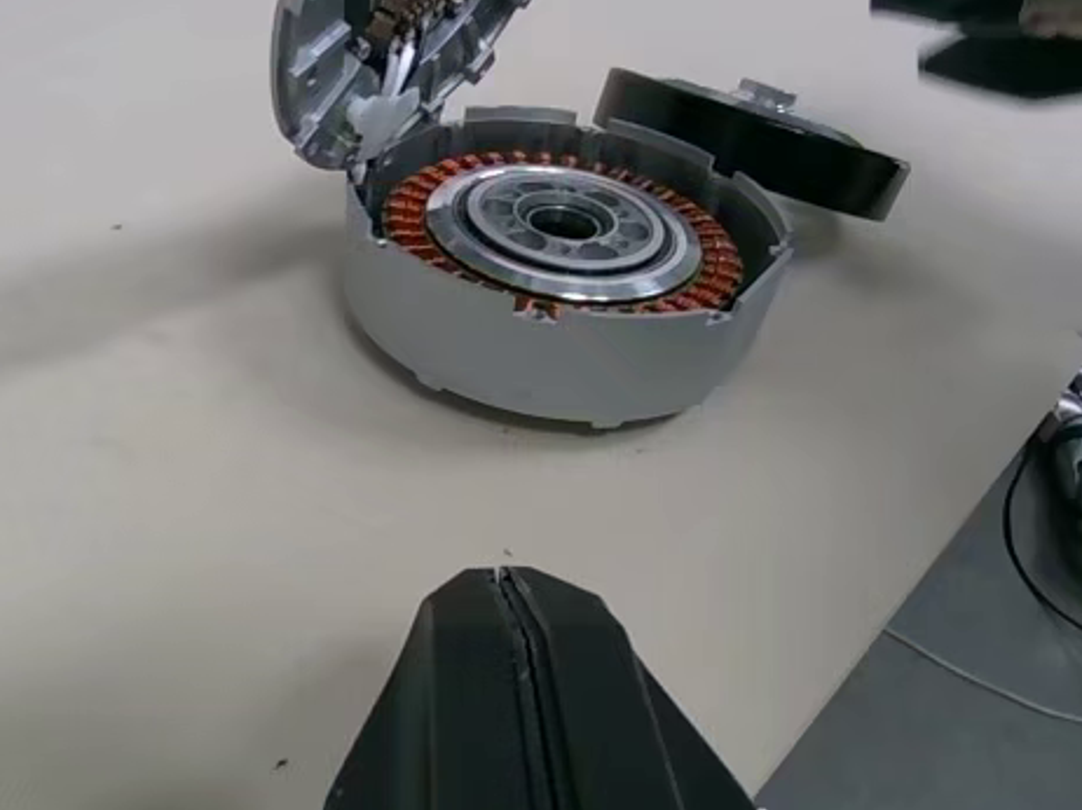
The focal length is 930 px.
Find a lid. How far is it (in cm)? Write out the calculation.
Pixel: (750, 129)
Endpoints: (609, 76), (899, 188)
Size in the image = sqrt((899 - 609)^2 + (188 - 76)^2) = 311 px
Physical size: about 8.1 cm
Depth = focal length * physical size / size in the image = 930 * 8.1 / 311 = 24.2 cm
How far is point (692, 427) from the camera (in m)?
0.189
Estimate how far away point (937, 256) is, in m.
0.258
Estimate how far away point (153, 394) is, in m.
0.179
